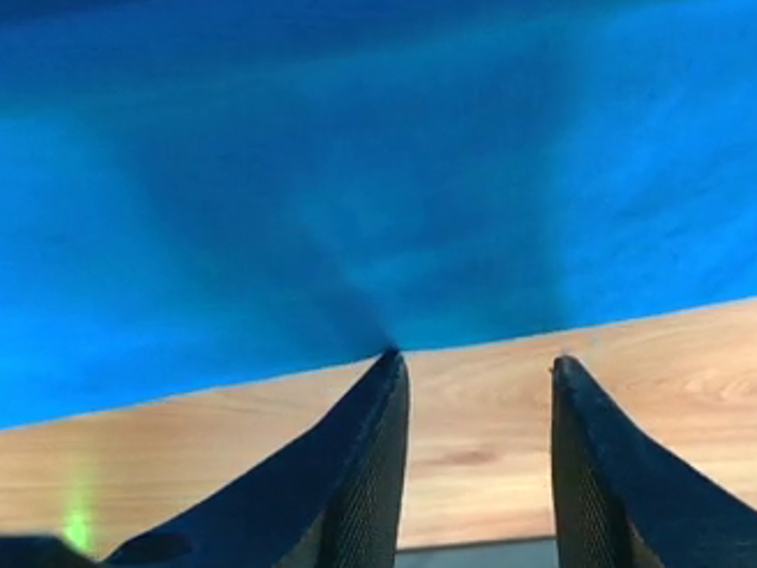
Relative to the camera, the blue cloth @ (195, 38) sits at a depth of 8 centimeters.
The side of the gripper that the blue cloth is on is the left.
